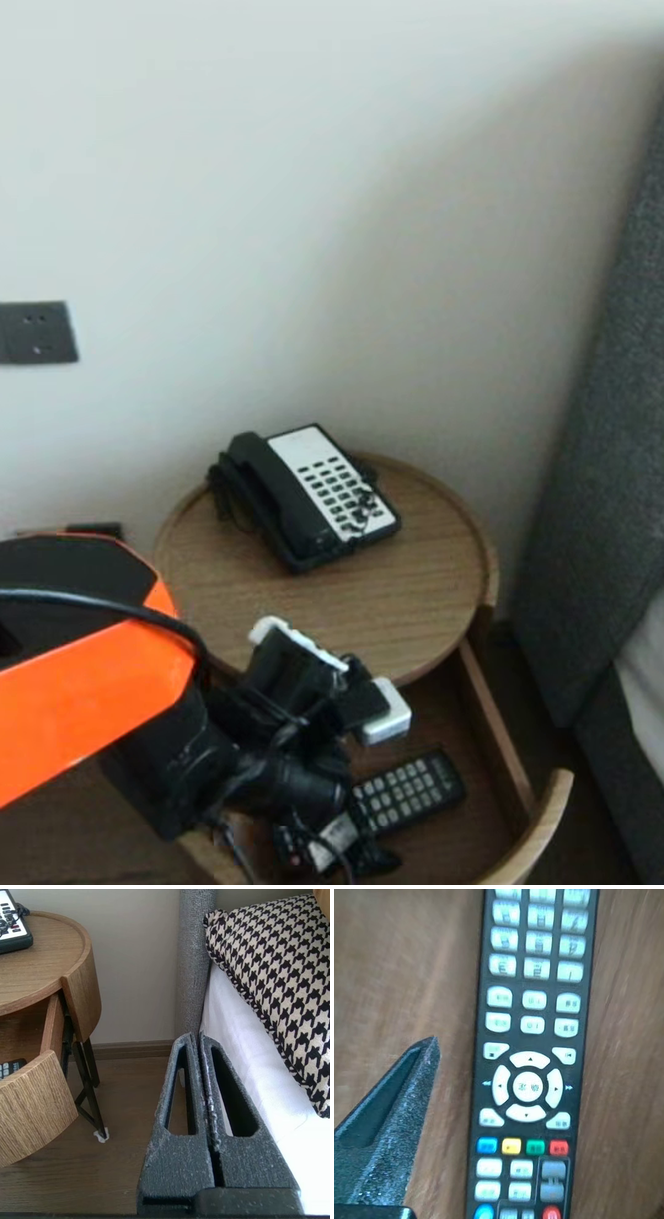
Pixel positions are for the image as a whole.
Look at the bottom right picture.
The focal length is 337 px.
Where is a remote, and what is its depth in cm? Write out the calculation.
Position in the image: (529, 1078)
Endpoints: (474, 1050), (582, 1058)
Apparent span = √((582 - 474)² + (1058 - 1050)²) = 108 px
True span ≈ 4.7 cm
Depth = focal length · true span / apparent span = 337 · 4.7 / 108 = 14.7 cm
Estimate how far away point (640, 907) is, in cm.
16.6
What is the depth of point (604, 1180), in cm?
17.0
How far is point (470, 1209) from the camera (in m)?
0.147
